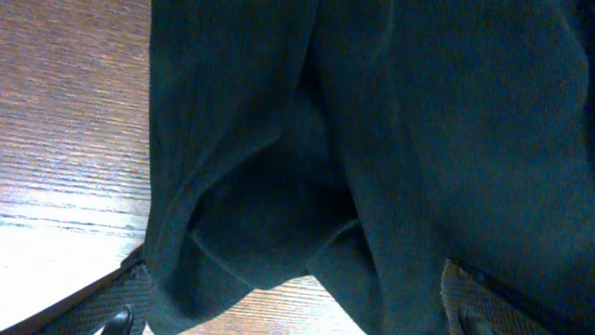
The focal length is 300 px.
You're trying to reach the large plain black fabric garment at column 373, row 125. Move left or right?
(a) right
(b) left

(a)

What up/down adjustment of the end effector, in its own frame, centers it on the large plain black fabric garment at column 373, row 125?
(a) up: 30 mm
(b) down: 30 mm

(a)

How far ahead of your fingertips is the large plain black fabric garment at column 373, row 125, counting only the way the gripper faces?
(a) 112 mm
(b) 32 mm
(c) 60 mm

(c)

